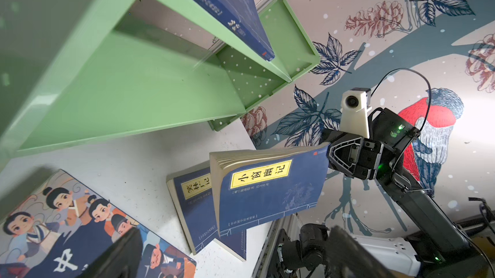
Prompt: By the rule that equal-sized things look smaller with distance, which of two equal-sized objects at these positions would seem smallest, the top book at pixel [232, 7] or the yellow label at pixel [276, 170]?
Response: The yellow label

Prompt: If the yellow label at pixel [276, 170] slid a bit leftward in the camera's view, would the room between it and the gripper become smaller or larger?
Response: Smaller

Prompt: A list sorted from nearest to farthest from the camera puts the yellow label at pixel [276, 170] before the top book at pixel [232, 7]. Is that order wrong or correct?
Response: Wrong

